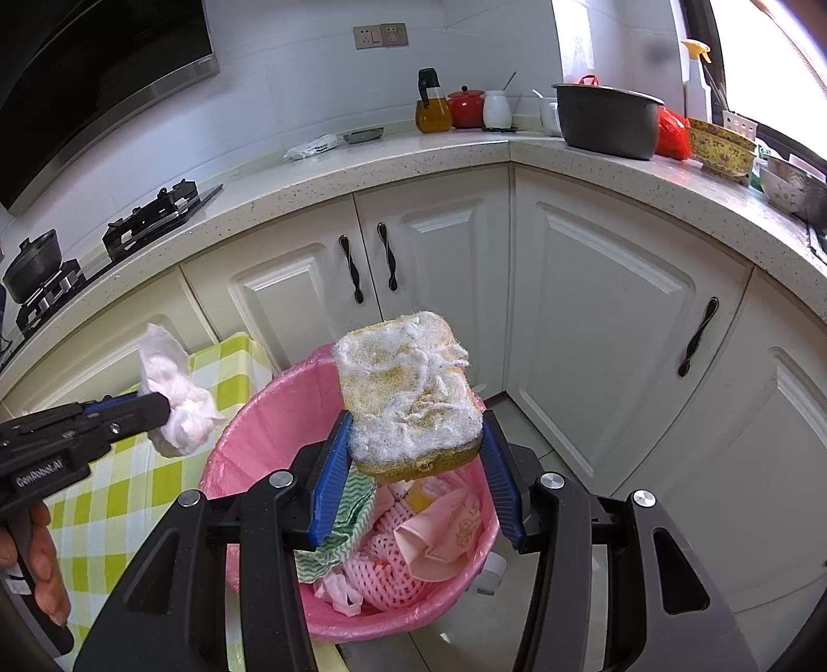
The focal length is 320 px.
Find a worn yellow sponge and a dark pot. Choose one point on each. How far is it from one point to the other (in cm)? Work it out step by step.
Worn yellow sponge: pixel (409, 397), depth: about 11.4 cm
Dark pot: pixel (604, 120), depth: about 30.0 cm
Offset across the image: about 41.7 cm
Depth offset = 30.0 - 11.4 = 18.6 cm
Straight-line distance = sqrt(offset across the image^2 + depth offset^2) = sqrt(41.7^2 + 18.6^2) = 45.7 cm
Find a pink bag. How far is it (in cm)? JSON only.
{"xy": [294, 411], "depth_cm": 29.4}
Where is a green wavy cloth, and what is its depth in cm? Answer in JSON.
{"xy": [354, 516], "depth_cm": 26.3}
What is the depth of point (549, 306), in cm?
58.9
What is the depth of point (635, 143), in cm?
30.2
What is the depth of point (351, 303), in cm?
55.2
